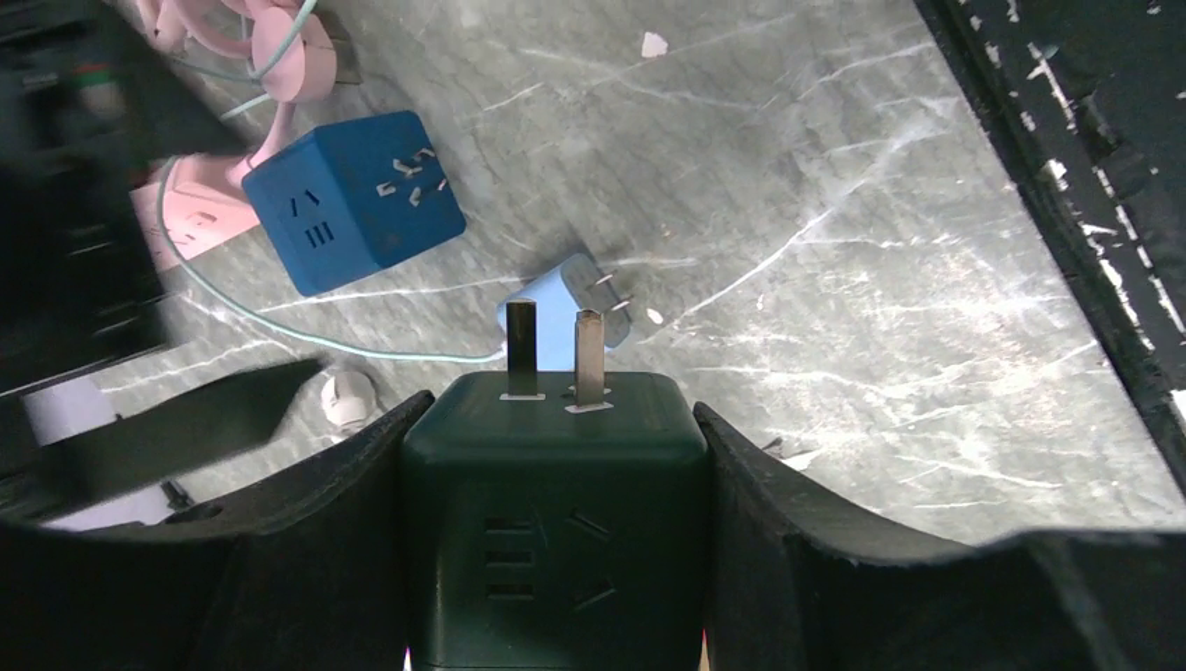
Which way does the blue cube socket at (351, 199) travel if it's shoved inward, toward the photo's middle, right or left?
Answer: right
After trading the spots of the blue cube socket and the plug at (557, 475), which way would the blue cube socket have moved in the picture, left or right?
Answer: right
Coming at the pink power strip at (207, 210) from the same side as the plug: is that the right or left in the camera image?
Answer: right
If you stood behind the camera looking the way it points, which hand would be on the side of the pink power strip: right or left?
Answer: left
